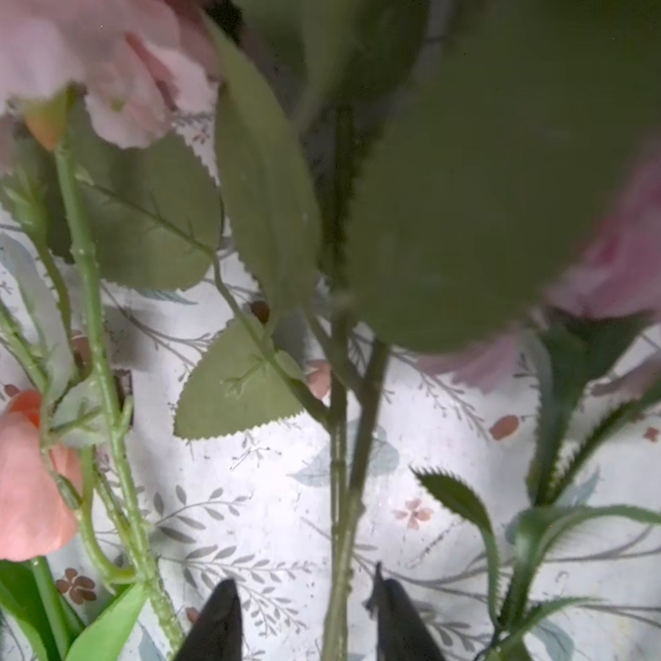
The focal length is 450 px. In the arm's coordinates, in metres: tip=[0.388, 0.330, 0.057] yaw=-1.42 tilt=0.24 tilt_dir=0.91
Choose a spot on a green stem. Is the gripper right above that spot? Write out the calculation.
Green stem: at (339, 511)
Going straight down, the gripper lands at: (340, 488)
Gap right in the picture ≈ 0.000 m
Gap up in the picture ≈ -0.008 m
Picture right, in the arm's axes = (cos(yaw), sin(yaw)) = (cos(-1.42), sin(-1.42)) = (0.150, -0.989)
Picture up, in the arm's axes = (-sin(yaw), cos(yaw)) = (0.989, 0.150)
Move = gap right · picture right + gap up · picture up = 0.000 · (0.150, -0.989) + (-0.008) · (0.989, 0.150) = (-0.008, -0.001) m
New position = tip + move = (0.388, 0.330) + (-0.008, -0.001) = (0.380, 0.329) m
Length of the move = √((-0.008)² + (-0.001)²) = 0.008 m
Lined up (within 0.02 m)? 0.008 < 0.02, so yes
